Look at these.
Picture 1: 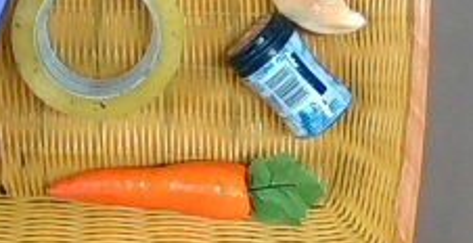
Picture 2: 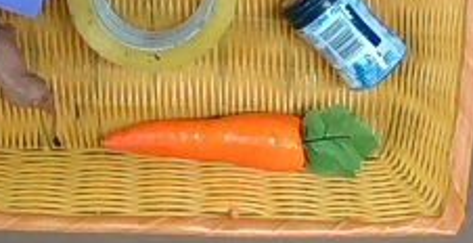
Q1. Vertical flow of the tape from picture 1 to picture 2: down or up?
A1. up

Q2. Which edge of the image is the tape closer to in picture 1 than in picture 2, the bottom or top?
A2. bottom

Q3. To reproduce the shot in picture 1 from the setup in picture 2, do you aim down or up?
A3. up

